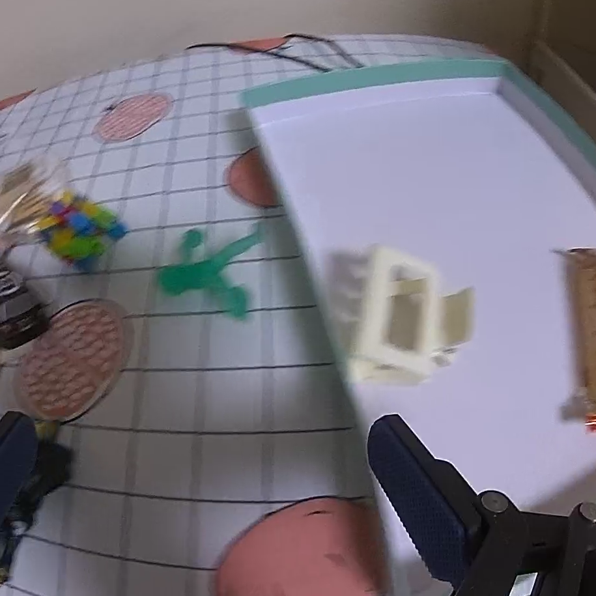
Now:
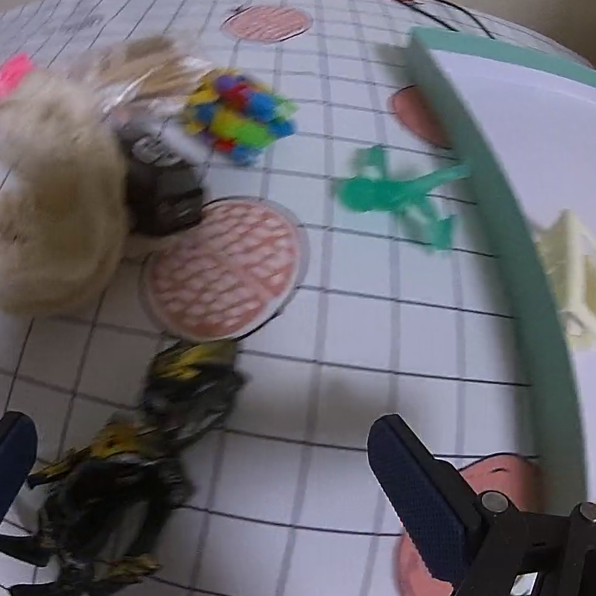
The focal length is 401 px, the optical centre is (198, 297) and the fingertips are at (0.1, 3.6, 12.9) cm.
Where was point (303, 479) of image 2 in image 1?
[127, 523]
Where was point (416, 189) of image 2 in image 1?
[215, 266]
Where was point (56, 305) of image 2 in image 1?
out of view
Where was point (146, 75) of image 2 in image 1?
[13, 206]
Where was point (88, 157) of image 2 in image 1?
out of view
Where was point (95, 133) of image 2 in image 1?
out of view
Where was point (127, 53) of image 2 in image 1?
[3, 186]
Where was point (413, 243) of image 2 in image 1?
[223, 314]
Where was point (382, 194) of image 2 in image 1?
[188, 275]
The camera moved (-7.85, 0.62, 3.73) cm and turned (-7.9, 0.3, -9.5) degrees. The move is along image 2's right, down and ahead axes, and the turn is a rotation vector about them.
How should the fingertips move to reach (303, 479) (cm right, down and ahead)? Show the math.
Same point in image 1: (127, 523)
Lens distortion: too large to triangulate
Depth ≈ 12.0 cm
Right of the camera ≈ 3.5 cm
Down from the camera ≈ 6.0 cm
Offset = (right, down, depth) − fingertips = (3.5, 6.0, 12.0) − (0.1, 3.6, 12.9) = (3.4, 2.4, -0.9) cm
Between the fingers? no
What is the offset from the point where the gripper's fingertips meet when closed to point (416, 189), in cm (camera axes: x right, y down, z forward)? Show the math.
Same point in image 1: (215, 266)
Lens distortion: too large to triangulate
Depth ≈ 14.1 cm
Right of the camera ≈ 8.8 cm
Down from the camera ≈ -4.3 cm
Offset = (right, down, depth) − fingertips = (8.8, -4.3, 14.1) − (0.1, 3.6, 12.9) = (8.7, -7.9, 1.2) cm
Between the fingers? no
